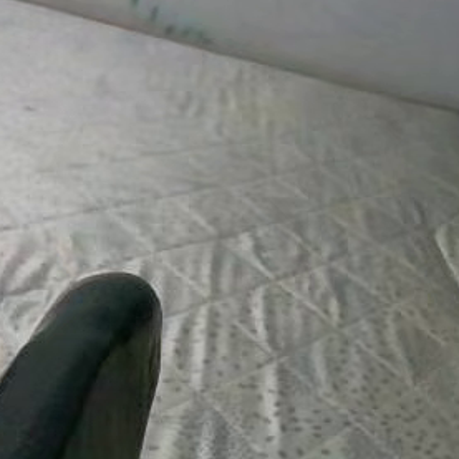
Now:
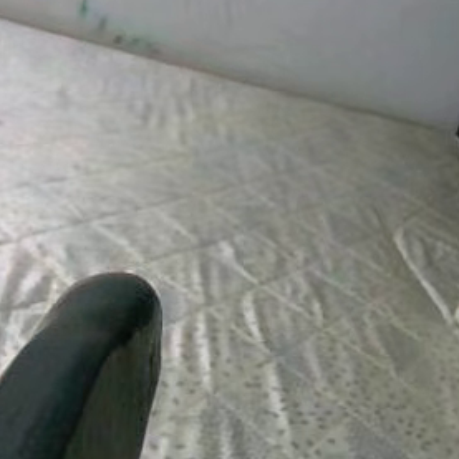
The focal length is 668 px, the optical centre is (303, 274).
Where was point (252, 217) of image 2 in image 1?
[280, 210]
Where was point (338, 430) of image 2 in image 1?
[335, 440]
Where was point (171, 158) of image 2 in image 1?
[202, 147]
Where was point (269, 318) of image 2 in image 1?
[278, 316]
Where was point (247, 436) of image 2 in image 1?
[231, 441]
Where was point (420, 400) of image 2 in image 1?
[435, 412]
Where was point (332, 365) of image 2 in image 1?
[340, 369]
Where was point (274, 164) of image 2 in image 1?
[312, 156]
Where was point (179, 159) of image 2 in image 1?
[211, 149]
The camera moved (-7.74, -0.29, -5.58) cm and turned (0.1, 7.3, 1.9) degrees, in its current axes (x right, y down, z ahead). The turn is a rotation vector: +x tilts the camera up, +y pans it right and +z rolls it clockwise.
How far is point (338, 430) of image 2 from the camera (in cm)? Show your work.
Match in image 1: (335, 440)
Lens distortion: small
With the camera's turn undone = (335, 440) rotated by (-0.1, -7.3, -1.9) degrees = (255, 442)
Shift in x = 255 - 338 = -83 px
Pixels from centre = 255 - 303 = -48 px
Depth = (focal length · move right - pixels from centre · move ahead) / shift = (668 · (-7.74) - (-48) · (-5.58)) / (-83) = (-5170.32 - 267.84) / (-83) = -5438.16 / (-83) = 65.5 cm
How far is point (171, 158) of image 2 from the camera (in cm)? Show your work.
Match in image 1: (202, 147)
Lens distortion: small
With the camera's turn undone = (202, 147) rotated by (-0.1, -7.3, -1.9) degrees = (108, 150)
Shift in x = 108 - 171 = -63 px
Pixels from centre = 108 - 303 = -195 px
Depth = (focal length · move right - pixels from centre · move ahead) / shift = (668 · (-7.74) - (-195) · (-5.58)) / (-63) = (-5170.32 - 1088.1) / (-63) = -6258.42 / (-63) = 99.3 cm
